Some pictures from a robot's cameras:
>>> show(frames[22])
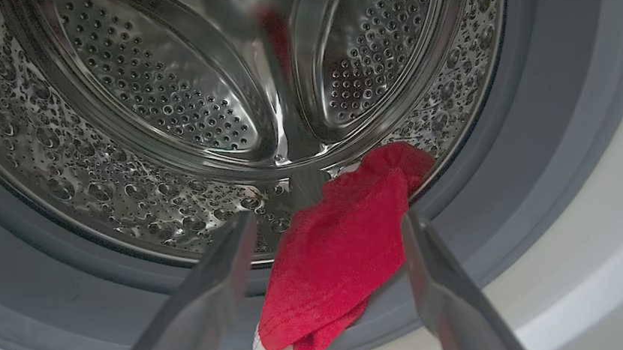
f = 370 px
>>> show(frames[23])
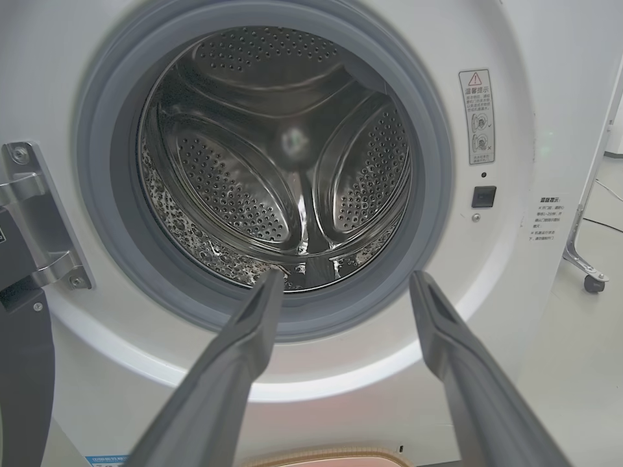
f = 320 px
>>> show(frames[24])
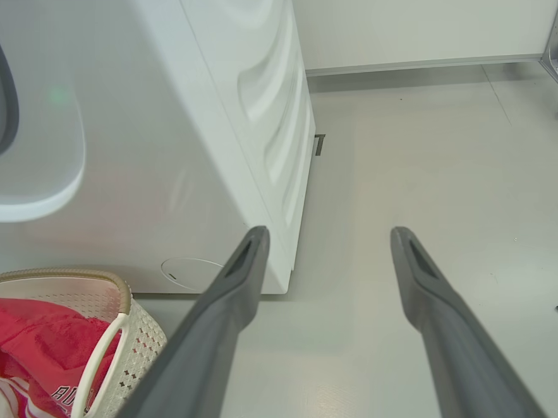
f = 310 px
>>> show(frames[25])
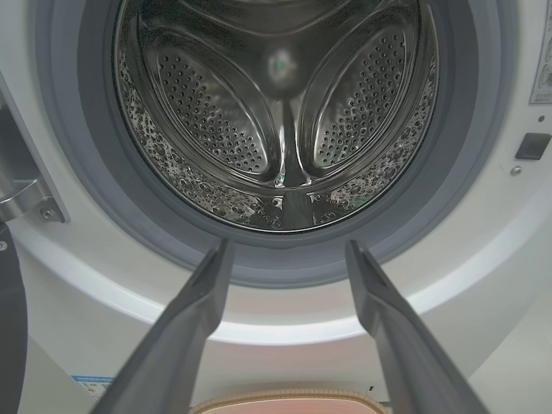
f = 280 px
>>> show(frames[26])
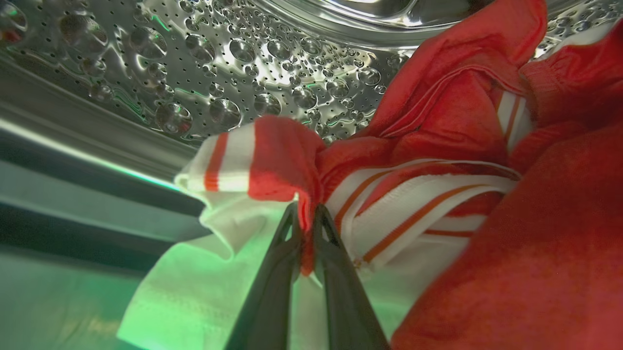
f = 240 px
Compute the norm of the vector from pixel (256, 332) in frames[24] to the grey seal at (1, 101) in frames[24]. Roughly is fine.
Looks like 0.39 m.
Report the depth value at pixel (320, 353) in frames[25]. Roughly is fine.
That's 0.33 m.
